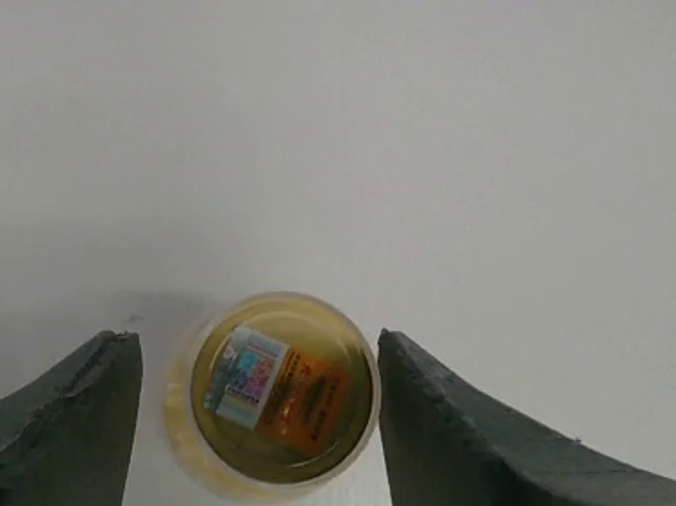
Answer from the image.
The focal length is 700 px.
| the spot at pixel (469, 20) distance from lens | 0.286 metres |
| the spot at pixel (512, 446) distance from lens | 0.088 metres |
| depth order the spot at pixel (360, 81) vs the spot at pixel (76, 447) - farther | the spot at pixel (360, 81) |
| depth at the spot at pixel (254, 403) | 0.132 metres |
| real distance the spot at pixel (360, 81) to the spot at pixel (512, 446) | 0.201 metres |
